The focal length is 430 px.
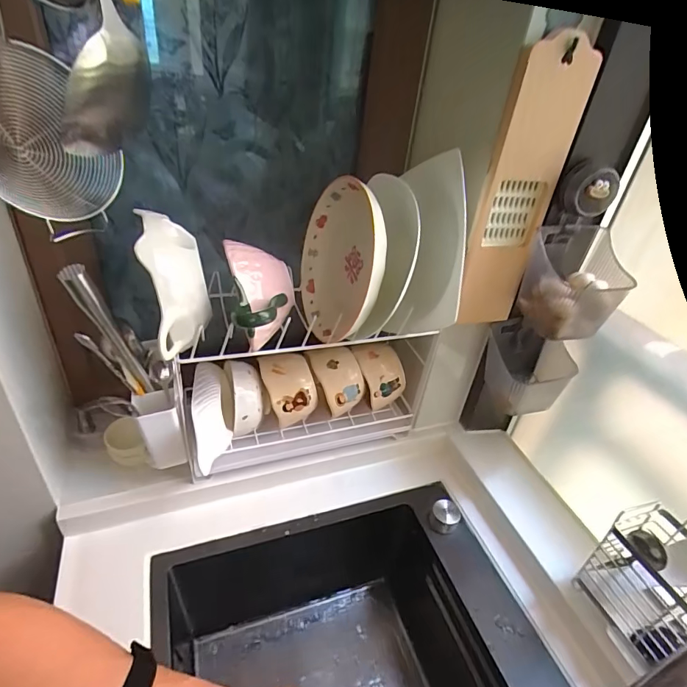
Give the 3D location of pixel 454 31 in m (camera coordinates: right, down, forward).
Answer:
(0.158, -0.441, 0.614)

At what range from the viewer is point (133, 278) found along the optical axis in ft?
2.043

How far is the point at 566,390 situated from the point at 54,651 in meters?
0.718

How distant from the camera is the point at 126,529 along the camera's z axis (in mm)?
597

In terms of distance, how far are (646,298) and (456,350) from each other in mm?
378

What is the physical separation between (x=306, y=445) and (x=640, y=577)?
0.438 metres

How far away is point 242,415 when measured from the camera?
594 millimetres

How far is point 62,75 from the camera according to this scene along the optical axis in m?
0.407

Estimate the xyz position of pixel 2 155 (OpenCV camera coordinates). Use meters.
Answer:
(-0.340, -0.187, 0.432)

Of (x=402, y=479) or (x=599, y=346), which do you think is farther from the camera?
(x=402, y=479)

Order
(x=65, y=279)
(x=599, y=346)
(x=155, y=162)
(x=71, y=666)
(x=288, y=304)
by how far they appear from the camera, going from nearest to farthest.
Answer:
1. (x=71, y=666)
2. (x=65, y=279)
3. (x=288, y=304)
4. (x=155, y=162)
5. (x=599, y=346)

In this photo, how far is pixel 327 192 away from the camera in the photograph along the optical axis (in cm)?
57.0

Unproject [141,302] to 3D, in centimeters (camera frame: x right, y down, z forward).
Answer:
(-30.5, -6.2, 65.4)

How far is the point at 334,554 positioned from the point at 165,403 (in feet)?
1.353

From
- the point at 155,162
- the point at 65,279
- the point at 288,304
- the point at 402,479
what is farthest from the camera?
the point at 402,479

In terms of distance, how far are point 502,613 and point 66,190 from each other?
70.4 centimetres

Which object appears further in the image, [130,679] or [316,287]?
[316,287]

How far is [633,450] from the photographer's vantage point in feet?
2.463

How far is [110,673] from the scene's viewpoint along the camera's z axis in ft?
1.117

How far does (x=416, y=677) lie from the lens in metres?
0.670

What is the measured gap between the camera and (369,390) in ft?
2.140

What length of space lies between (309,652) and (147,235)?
2.148 ft

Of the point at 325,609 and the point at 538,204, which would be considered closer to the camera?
the point at 538,204
